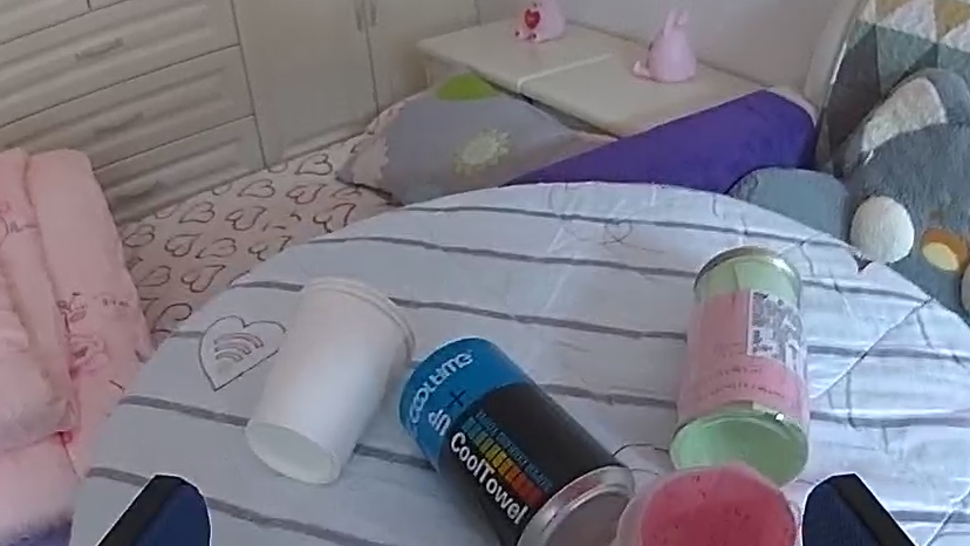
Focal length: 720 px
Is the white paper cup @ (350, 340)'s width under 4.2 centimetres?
No.
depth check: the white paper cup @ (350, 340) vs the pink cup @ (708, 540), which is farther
The white paper cup.
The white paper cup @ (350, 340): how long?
About 11.1 centimetres.
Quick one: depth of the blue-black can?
About 28.1 centimetres.
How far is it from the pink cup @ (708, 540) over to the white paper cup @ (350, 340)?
About 20.4 centimetres.
